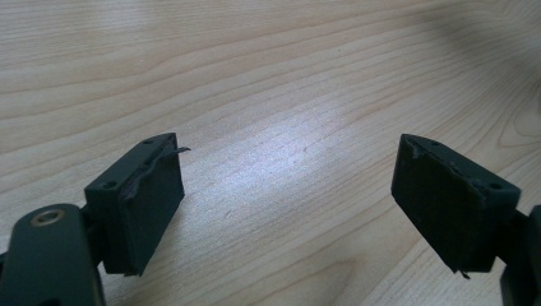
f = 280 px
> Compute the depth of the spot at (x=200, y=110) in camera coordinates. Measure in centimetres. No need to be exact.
The depth is 13 centimetres.
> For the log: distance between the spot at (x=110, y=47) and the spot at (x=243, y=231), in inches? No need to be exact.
roughly 4 inches
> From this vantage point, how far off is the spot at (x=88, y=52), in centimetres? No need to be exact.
Depth: 13 centimetres.
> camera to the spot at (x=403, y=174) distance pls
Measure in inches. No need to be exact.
4 inches.
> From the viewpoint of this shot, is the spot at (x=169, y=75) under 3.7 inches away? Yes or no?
no
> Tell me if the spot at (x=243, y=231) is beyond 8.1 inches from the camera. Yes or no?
no
